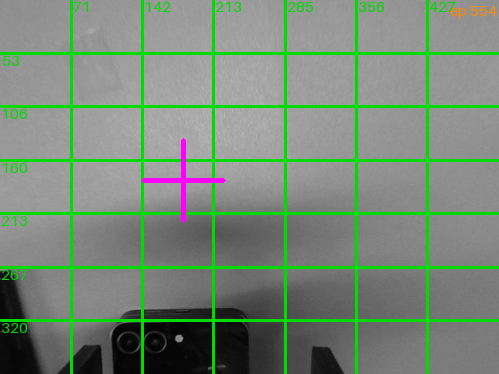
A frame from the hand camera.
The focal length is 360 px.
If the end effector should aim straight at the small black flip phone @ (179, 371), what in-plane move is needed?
left by 0.6 inches and down by 0.5 inches
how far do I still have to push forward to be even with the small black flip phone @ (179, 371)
0.4 inches
